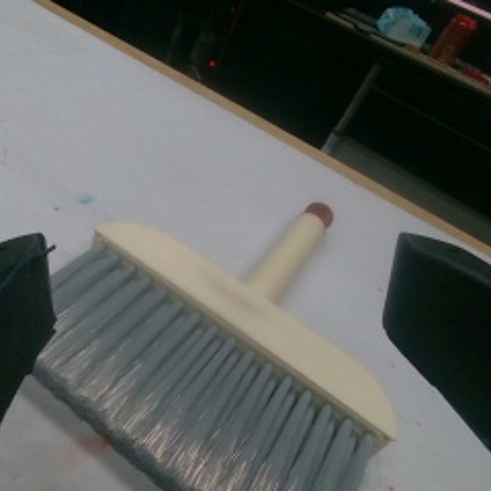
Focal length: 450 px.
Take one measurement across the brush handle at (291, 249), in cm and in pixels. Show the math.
Actual size ≈ 2.0 cm
Opposite edges: (280, 240), (305, 260)
Size in pixels = √((305 - 280)² + (260 - 240)²) = 32 px
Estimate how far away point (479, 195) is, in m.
1.496
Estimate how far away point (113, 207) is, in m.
0.274
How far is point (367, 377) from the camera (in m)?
0.198
